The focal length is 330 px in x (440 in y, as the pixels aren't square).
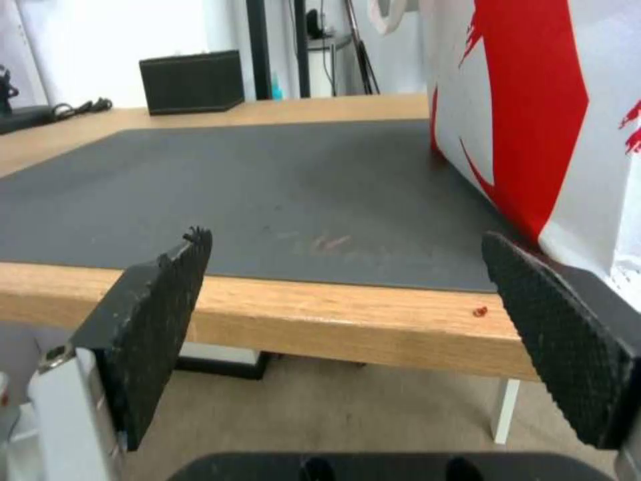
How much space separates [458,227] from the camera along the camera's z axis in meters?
0.258

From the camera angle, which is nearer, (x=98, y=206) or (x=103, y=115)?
(x=98, y=206)

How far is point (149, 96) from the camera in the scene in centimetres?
76.7

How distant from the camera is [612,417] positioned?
68mm

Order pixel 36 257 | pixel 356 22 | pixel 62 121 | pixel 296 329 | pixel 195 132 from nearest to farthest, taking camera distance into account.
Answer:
1. pixel 296 329
2. pixel 36 257
3. pixel 195 132
4. pixel 62 121
5. pixel 356 22

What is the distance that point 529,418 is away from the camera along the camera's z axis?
1035mm

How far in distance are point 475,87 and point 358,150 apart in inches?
8.75

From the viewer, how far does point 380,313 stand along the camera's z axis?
0.628 feet

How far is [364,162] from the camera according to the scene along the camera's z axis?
397 mm

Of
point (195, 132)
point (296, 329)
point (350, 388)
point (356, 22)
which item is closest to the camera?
point (296, 329)

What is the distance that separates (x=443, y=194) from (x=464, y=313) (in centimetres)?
14.2

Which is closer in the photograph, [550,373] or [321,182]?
[550,373]

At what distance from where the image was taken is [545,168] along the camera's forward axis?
6.98 inches

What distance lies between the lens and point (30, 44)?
895mm

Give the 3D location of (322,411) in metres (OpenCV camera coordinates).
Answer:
(0.003, 0.450, 1.126)

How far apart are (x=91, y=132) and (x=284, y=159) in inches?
21.25

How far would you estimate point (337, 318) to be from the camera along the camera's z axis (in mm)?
192

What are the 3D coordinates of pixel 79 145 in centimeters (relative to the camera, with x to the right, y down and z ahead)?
(-47.2, -13.6, 62.4)

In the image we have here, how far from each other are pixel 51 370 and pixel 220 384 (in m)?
1.279

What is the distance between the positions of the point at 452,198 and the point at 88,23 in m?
1.025

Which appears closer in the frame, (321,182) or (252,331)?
(252,331)

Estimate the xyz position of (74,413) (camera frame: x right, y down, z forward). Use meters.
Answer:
(-0.048, 0.025, 0.062)

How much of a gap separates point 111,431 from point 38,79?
1207 mm
